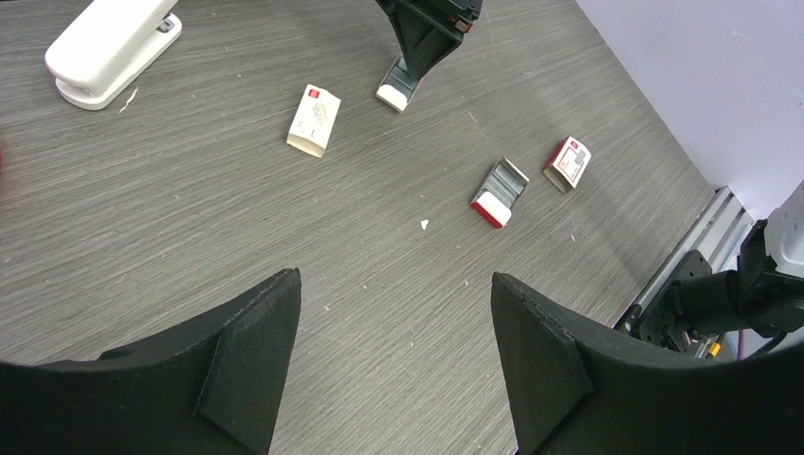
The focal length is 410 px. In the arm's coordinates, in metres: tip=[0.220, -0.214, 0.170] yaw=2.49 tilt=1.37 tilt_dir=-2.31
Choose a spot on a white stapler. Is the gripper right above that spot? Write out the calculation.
White stapler: pixel (108, 48)
Going straight down, the gripper lands at: (297, 352)
Offset right in the image ≈ -0.151 m
Offset up in the image ≈ 0.165 m
Image right, in the arm's axes = (cos(yaw), sin(yaw)) = (cos(2.49), sin(2.49)) = (-0.795, 0.606)
Image up, in the arm's axes = (-sin(yaw), cos(yaw)) = (-0.606, -0.795)
Move = offset right × image right + offset up × image up = -0.151 × (-0.795, 0.606) + 0.165 × (-0.606, -0.795) = (0.020, -0.223) m
New position = tip + move = (0.220, -0.214) + (0.020, -0.223) = (0.240, -0.437) m
Length of the move = √(0.020² + (-0.223)²) = 0.224 m
Lined up (within 0.02 m)? 0.224 ≥ 0.02, so no
